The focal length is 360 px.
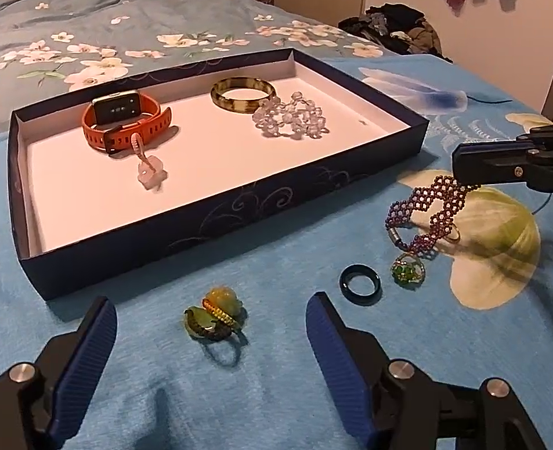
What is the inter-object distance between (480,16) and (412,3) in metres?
0.403

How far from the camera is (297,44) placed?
760 mm

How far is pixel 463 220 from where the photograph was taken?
23.1 centimetres

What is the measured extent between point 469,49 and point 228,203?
1.745m

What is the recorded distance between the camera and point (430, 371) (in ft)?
0.496

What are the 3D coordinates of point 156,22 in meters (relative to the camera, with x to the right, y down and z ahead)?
(-0.340, -0.613, 0.908)

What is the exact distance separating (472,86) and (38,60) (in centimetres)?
73.7

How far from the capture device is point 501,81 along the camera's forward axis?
1.312m

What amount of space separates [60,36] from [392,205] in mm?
898

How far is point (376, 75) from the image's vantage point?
413 millimetres

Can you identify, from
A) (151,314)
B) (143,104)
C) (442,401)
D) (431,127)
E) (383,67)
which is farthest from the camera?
(383,67)

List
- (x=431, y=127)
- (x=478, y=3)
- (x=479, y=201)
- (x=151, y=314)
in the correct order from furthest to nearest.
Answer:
(x=478, y=3), (x=431, y=127), (x=479, y=201), (x=151, y=314)

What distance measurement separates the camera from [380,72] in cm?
42.4

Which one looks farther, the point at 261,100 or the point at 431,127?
the point at 431,127

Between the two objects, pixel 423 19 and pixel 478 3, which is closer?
pixel 478 3

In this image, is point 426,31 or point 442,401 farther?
point 426,31

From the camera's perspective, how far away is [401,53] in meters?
1.449

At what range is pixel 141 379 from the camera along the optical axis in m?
0.133

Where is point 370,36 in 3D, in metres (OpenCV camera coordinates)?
(0.498, -0.903, 1.541)

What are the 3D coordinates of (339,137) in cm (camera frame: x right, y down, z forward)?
(5.4, -7.1, 29.0)

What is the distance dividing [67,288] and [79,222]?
0.053 metres

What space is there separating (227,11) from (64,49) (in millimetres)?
571

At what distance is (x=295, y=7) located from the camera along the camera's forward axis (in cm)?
224.6
